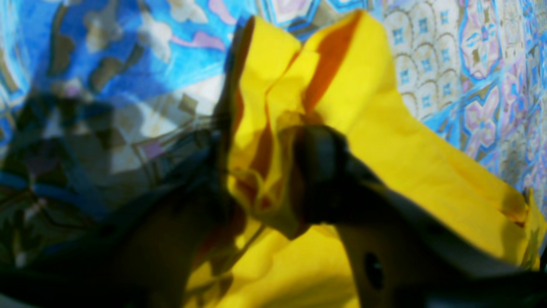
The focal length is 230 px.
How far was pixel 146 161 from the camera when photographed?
0.12 meters

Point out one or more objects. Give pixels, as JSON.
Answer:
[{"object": "cloth", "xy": [406, 141]}]
